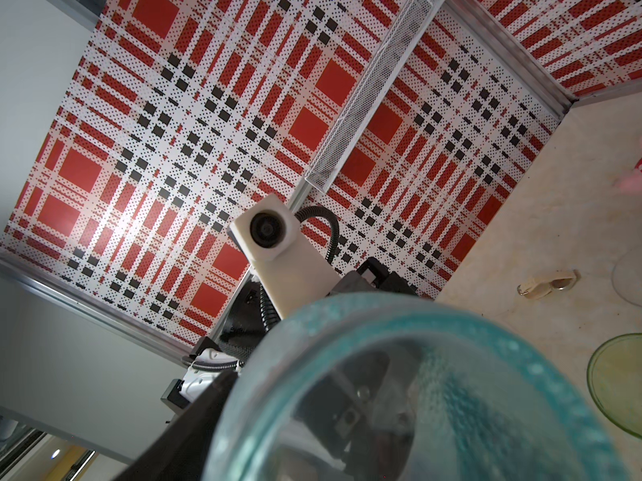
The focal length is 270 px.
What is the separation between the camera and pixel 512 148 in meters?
0.65

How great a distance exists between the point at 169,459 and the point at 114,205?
76.8 centimetres

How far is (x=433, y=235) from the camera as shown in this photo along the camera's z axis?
0.70 meters

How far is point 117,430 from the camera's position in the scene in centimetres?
82.7

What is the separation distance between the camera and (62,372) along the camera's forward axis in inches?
30.76

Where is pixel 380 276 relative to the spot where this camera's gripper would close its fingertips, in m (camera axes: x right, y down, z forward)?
(0.037, -0.023, 0.105)

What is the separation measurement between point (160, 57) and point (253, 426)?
755 mm

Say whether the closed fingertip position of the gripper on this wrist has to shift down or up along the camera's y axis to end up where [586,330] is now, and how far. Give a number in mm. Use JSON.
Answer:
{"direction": "down", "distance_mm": 66}

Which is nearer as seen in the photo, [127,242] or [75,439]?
[127,242]

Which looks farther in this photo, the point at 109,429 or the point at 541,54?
the point at 109,429

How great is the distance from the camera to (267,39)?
0.60 metres

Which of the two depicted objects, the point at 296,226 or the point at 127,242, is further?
the point at 127,242

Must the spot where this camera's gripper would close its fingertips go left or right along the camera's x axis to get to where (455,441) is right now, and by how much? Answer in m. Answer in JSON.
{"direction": "right", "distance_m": 0.034}

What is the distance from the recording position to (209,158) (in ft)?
2.14

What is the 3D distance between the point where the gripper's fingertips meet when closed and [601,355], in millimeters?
316

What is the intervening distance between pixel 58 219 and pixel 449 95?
0.96m

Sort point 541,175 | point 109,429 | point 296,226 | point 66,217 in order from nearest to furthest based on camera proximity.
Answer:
point 296,226 → point 541,175 → point 66,217 → point 109,429

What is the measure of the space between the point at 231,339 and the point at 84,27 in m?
0.75

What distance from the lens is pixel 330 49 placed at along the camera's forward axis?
0.60 metres

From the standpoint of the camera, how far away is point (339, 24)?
0.59 meters

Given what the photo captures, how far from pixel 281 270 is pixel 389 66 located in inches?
22.55

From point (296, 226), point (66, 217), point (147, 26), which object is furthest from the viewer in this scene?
point (66, 217)

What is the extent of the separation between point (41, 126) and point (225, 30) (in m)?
0.44

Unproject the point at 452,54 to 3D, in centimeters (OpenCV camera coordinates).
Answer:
(31.4, -41.3, 60.4)

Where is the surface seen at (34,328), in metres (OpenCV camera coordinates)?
(-0.710, 0.206, 0.750)

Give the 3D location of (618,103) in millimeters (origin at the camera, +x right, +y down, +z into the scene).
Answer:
(568, -245, 455)

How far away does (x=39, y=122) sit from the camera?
0.64m
